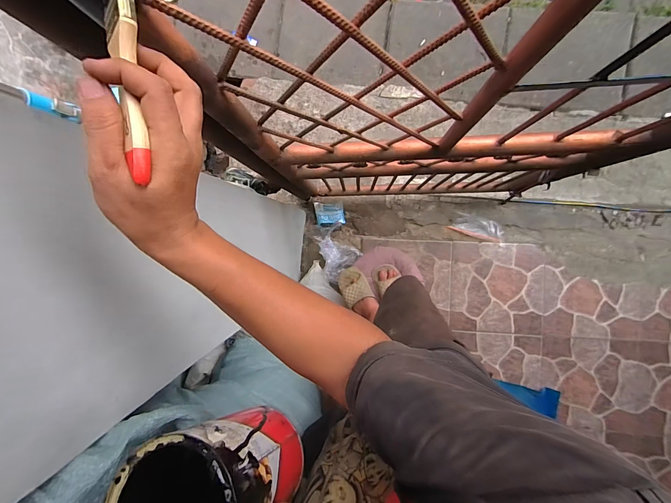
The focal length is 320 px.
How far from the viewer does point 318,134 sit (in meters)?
1.638

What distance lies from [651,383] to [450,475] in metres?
2.110

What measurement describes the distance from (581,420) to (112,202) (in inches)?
80.93

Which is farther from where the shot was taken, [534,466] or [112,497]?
[112,497]

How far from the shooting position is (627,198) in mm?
1534

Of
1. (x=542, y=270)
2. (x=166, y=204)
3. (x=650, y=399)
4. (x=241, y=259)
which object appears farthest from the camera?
(x=650, y=399)

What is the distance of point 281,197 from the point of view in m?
1.606

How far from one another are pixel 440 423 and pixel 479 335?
140.4 cm

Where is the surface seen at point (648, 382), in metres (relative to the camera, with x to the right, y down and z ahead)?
(1.531, 0.644, 1.581)

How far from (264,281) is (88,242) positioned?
20.6cm

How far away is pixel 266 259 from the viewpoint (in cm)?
100.7

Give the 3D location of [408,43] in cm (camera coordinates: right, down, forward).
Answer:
(39.0, -111.5, 173.0)

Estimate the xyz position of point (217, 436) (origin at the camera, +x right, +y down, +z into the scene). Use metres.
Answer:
(-0.085, 0.133, 0.232)

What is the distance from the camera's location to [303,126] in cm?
168.7

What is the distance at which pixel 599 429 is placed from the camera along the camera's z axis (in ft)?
5.027

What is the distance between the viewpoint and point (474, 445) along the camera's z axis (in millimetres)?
193

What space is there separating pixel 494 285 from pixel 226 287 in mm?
1435

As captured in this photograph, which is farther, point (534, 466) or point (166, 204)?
point (166, 204)

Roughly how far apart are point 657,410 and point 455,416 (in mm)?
2207

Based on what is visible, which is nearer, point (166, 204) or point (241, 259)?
point (166, 204)

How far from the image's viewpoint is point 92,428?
359 mm

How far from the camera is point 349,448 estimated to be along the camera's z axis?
34.3cm

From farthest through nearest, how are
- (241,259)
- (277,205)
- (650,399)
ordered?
(650,399)
(277,205)
(241,259)
